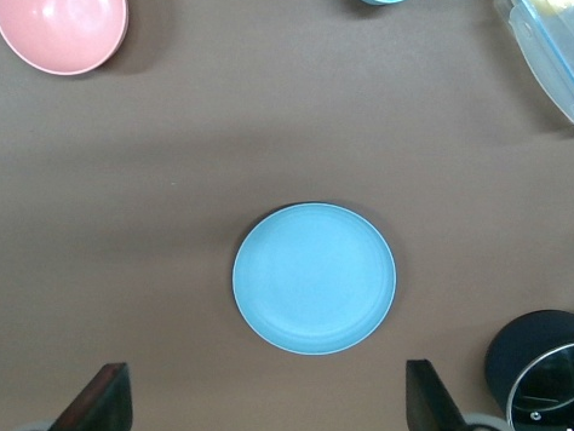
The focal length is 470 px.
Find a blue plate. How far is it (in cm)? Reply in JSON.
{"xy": [315, 266], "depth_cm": 58.3}
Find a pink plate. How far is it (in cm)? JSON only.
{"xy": [59, 6], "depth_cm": 50.6}
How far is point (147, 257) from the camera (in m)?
0.59
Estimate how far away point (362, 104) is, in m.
0.54
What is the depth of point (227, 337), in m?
0.61
